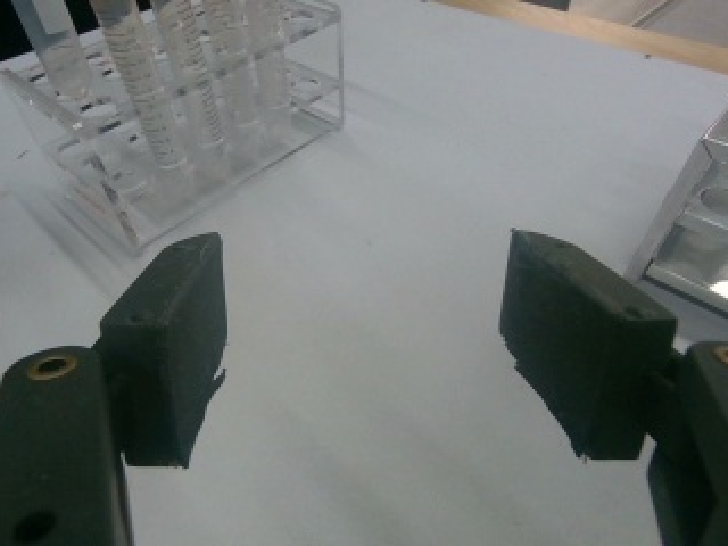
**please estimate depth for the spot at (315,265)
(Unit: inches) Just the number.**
9.3

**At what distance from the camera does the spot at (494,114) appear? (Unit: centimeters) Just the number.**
32.5

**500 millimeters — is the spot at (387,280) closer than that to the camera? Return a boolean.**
true

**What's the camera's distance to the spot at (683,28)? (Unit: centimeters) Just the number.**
204.2

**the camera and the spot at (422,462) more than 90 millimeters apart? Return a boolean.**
true

